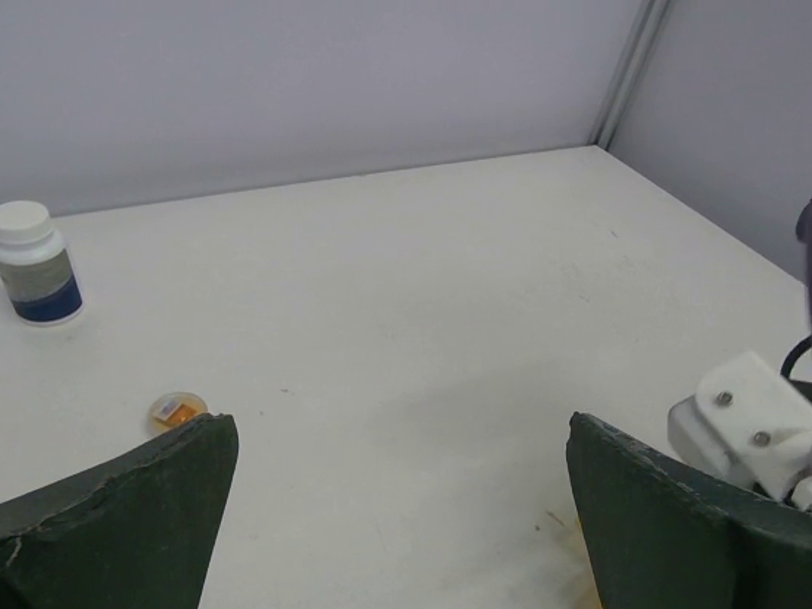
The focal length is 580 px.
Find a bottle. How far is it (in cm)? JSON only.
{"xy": [27, 245], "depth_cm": 40.6}
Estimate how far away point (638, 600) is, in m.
0.10
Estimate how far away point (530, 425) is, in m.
0.45
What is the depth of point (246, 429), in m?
0.41
